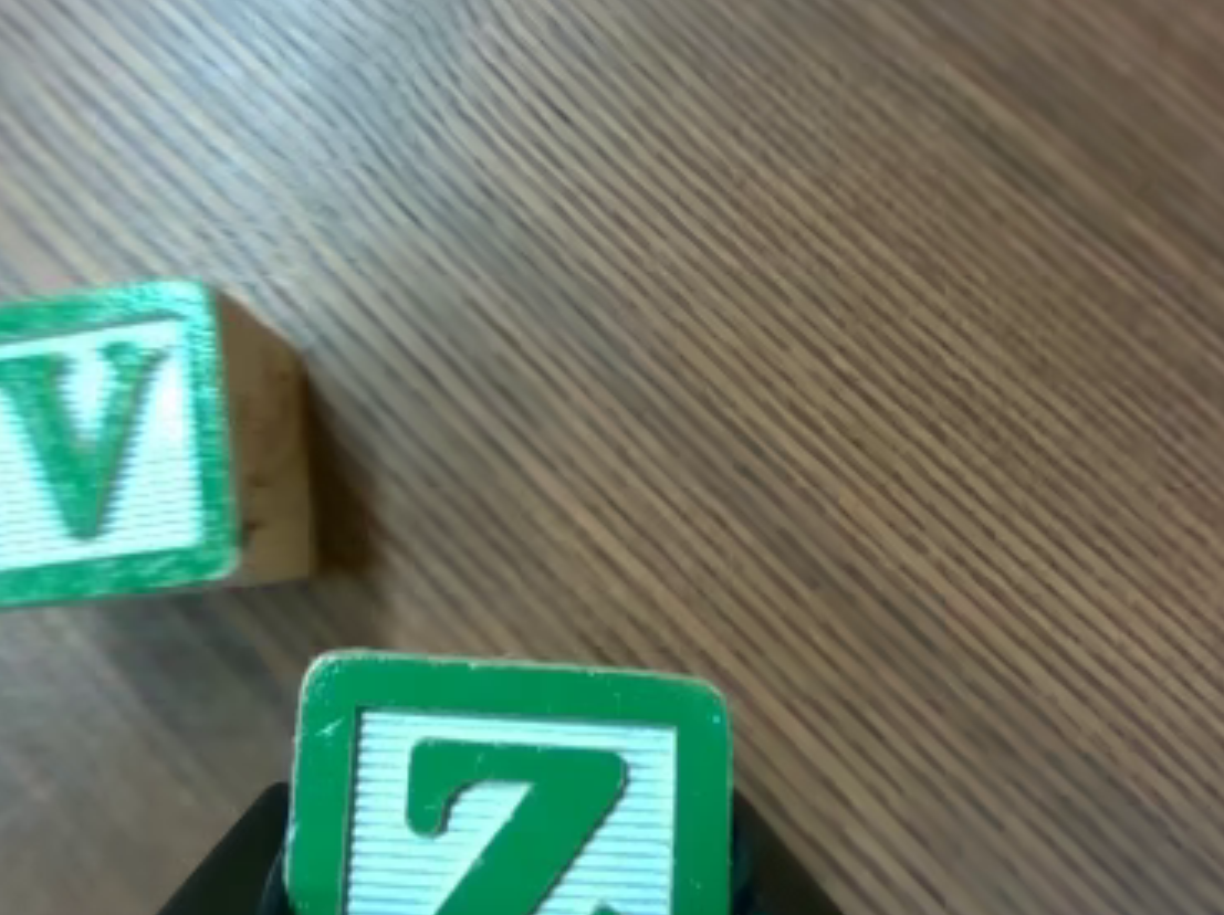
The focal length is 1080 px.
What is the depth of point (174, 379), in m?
0.10
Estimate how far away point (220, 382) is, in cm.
10.4
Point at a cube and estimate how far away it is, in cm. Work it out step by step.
Position in the image: (117, 412)
Edges: (105, 289), (130, 590)
Size in the image = √((130 - 105)² + (590 - 289)²) = 302 px
Physical size ≈ 3.0 cm
Distance from the camera = focal length × physical size / size in the image = 1080 × 3.0 / 302 = 10.7 cm
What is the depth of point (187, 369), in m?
0.10
